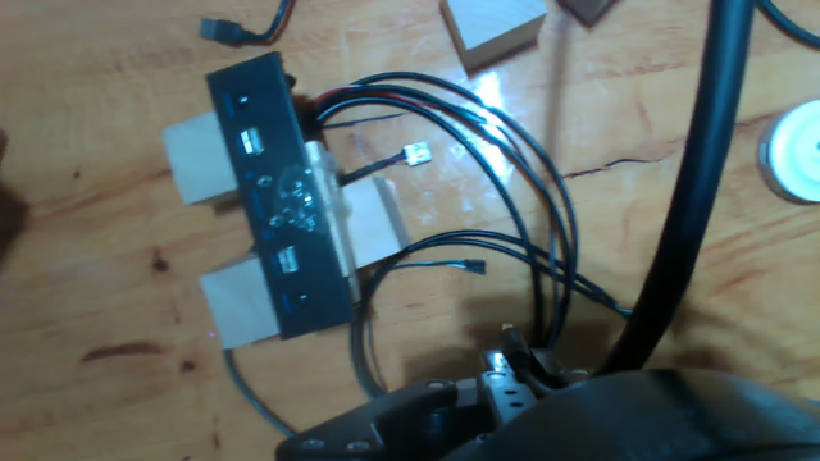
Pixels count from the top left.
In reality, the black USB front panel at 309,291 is 0.041 meters wide.
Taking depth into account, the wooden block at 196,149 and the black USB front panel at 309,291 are 0.114 meters apart.
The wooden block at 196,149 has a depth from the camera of 0.344 meters.
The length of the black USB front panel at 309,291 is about 0.148 meters.
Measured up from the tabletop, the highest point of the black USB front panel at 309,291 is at 0.084 meters.
